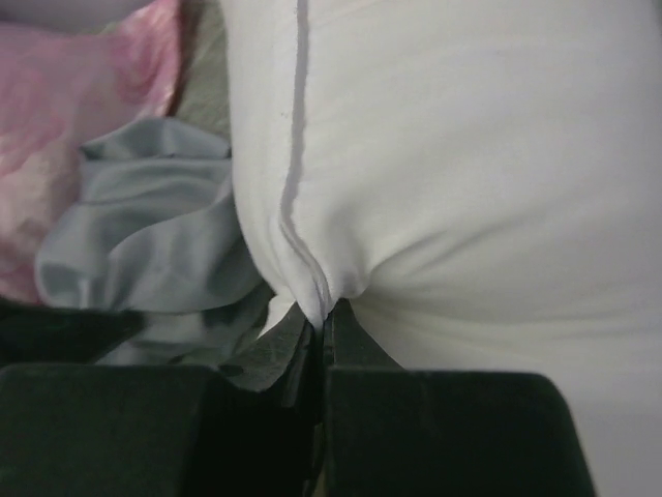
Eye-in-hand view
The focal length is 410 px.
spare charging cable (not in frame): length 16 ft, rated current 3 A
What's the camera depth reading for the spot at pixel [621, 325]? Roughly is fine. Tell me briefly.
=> Looks like 17 cm.
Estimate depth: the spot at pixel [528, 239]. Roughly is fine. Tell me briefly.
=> 17 cm, roughly.
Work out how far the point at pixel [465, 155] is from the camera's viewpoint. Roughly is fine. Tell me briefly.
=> 17 cm from the camera.
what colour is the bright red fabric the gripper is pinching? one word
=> White
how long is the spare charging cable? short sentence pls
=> The spare charging cable is 16 ft long.
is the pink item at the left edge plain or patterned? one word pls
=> Patterned
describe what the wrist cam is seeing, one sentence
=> A dark gripper is pinching a seamed piece of white fabric, with a crumpled grey cloth and a pink-and-white patterned item off to the left.
